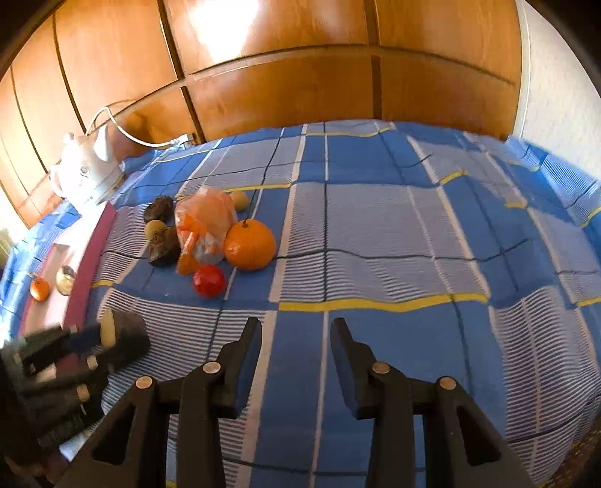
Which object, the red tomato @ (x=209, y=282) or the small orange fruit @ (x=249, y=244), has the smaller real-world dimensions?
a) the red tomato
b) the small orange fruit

a

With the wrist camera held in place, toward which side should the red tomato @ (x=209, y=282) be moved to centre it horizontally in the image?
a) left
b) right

b

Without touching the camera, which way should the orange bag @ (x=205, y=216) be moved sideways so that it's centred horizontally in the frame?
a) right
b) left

a

